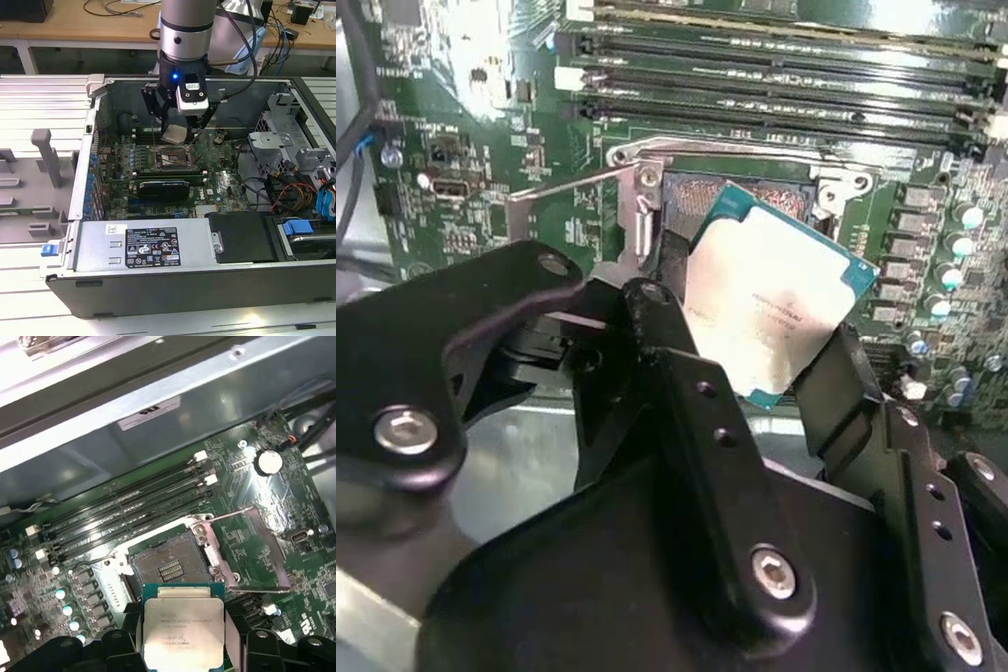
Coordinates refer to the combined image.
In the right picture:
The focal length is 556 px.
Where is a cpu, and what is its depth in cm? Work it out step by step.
Pixel: (772, 315)
Opposite edges: (687, 258), (826, 342)
Size in the image = √((826 − 687)² + (342 − 258)²) = 162 px
Real size ≈ 4.3 cm
Distance = focal length × real size / size in the image = 556 × 4.3 / 162 = 14.8 cm
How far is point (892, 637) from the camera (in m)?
0.069
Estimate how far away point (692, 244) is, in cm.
13.7
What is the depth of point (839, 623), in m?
0.069
